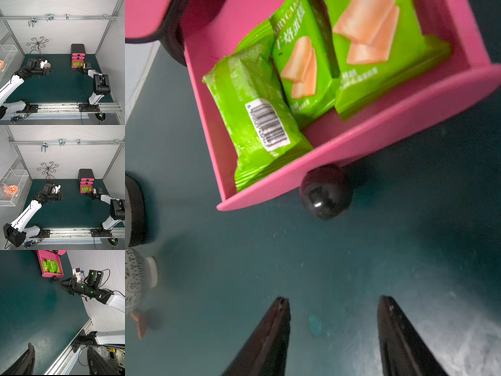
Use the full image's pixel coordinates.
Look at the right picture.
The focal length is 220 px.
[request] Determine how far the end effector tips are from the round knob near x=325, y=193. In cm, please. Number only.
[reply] 5.3
